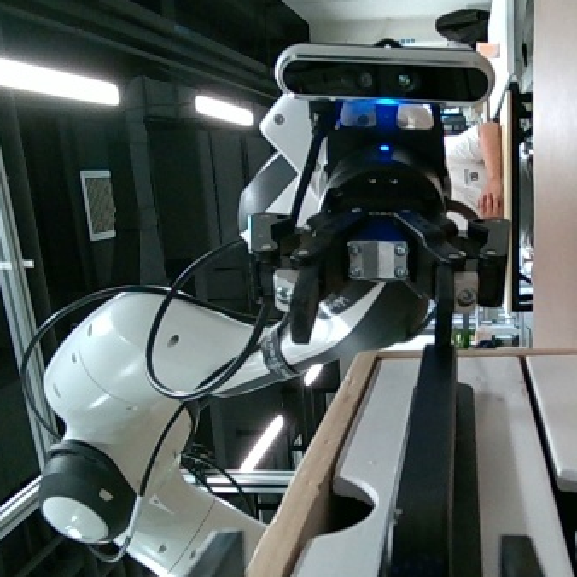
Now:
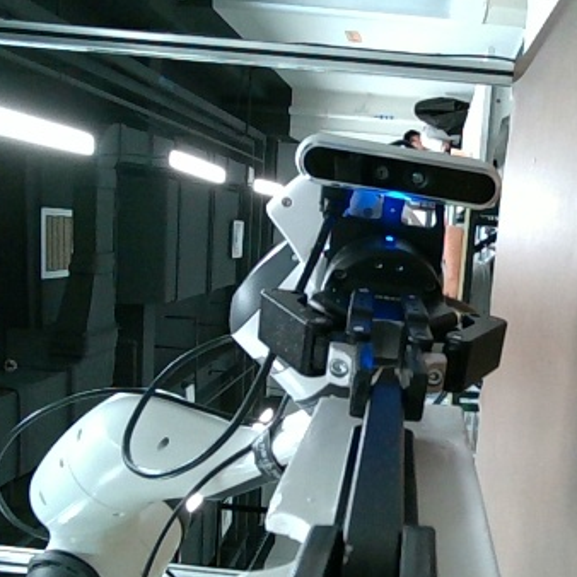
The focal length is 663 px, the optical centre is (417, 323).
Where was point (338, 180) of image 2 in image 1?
moved
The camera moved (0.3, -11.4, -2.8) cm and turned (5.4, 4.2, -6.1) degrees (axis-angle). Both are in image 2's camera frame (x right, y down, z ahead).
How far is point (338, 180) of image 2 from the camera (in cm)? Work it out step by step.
Match in image 1: it moved, so can't triangulate
Depth by eye ≈ 33.6 cm
